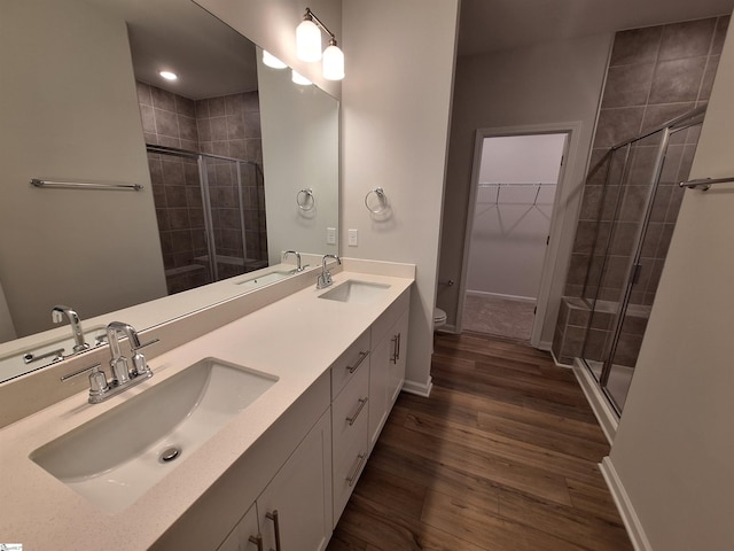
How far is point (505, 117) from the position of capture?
2.57m

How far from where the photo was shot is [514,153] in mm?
3992

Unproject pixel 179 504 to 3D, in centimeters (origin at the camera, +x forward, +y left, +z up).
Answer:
(52, 33, -40)

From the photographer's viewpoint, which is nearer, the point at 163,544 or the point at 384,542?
the point at 163,544

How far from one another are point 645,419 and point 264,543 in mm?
1560

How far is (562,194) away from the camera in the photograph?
8.35 ft

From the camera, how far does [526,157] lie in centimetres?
395

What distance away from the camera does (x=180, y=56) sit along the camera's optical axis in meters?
1.04

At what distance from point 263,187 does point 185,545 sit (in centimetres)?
134

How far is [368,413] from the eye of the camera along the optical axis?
4.74 feet

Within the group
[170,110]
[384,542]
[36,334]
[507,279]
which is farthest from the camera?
[507,279]

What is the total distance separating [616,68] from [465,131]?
1133mm

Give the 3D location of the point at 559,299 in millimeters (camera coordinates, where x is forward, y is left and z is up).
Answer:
(2732, -1798, -220)

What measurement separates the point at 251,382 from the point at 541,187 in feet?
14.1

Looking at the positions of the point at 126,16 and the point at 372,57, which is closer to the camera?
the point at 126,16

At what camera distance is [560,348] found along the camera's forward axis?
2.59 meters

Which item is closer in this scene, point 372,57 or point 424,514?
point 424,514

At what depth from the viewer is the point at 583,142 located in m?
2.42

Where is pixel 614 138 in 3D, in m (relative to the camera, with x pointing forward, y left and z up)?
(2.32, -1.97, 1.09)

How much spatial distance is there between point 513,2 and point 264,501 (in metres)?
2.92

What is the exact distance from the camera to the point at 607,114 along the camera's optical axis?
2.31 m

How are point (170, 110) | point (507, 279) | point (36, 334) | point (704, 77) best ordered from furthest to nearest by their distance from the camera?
point (507, 279), point (704, 77), point (170, 110), point (36, 334)

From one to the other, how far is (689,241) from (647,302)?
3.40 feet
